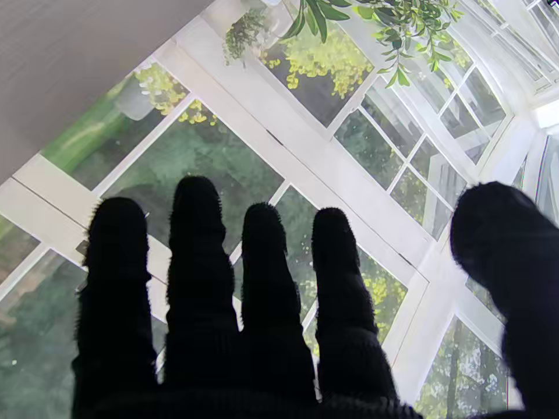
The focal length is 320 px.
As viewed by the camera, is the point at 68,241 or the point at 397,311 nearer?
the point at 68,241

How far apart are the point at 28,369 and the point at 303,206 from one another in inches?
17.49

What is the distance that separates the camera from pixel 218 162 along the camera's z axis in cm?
49.7

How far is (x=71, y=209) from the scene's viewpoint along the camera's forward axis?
39.6 cm

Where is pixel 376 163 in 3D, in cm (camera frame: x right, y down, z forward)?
(19.4, -9.4, 65.7)

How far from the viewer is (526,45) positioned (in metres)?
0.94

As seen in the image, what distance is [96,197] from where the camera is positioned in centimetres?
41.1

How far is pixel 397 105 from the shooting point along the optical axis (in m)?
0.70

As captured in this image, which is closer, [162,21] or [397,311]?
[162,21]

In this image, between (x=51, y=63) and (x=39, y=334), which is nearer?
(x=51, y=63)

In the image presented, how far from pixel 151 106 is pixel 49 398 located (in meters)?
0.41

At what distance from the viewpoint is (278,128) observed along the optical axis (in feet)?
1.81

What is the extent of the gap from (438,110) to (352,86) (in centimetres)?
25.0

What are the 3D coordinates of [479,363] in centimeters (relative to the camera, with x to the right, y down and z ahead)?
(44.4, 34.5, 74.0)

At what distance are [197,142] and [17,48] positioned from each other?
262 mm

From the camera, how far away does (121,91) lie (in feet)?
1.45

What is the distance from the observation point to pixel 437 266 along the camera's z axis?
27.95 inches

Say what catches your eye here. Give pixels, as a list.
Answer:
- windows (203, 146)
